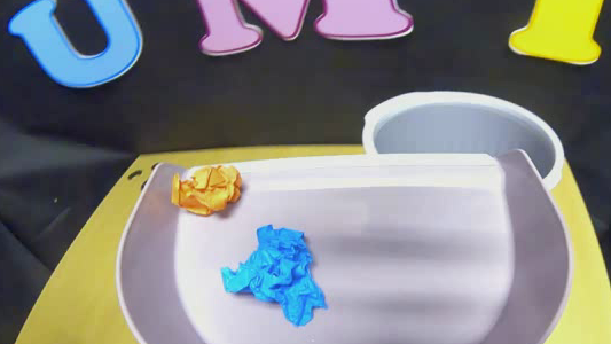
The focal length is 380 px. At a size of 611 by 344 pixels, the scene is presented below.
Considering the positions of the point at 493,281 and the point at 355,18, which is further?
the point at 355,18

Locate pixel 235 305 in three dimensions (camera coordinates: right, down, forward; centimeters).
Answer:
(-3.3, 6.6, 15.2)

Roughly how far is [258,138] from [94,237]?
1.306 ft

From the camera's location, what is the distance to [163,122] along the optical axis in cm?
72.5

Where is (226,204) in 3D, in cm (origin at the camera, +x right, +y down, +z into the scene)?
(-4.1, 1.8, 18.7)

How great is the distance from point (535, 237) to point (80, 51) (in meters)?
0.724

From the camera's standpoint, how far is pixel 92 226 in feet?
2.140

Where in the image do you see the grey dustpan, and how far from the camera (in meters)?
(412,311), 0.138 meters

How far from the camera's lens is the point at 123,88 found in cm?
64.1

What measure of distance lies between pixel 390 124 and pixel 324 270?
0.357 metres

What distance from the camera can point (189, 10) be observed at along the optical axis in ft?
1.662

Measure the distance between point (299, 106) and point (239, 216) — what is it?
1.706 ft

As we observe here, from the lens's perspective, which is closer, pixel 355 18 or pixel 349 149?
pixel 355 18

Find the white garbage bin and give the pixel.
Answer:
(463, 131)

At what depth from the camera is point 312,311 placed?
14.6 centimetres

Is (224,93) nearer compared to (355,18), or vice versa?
(355,18)

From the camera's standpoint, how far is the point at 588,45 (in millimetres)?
445

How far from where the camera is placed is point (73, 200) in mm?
864

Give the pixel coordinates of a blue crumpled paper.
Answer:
[277, 274]

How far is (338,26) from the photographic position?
21.13 inches
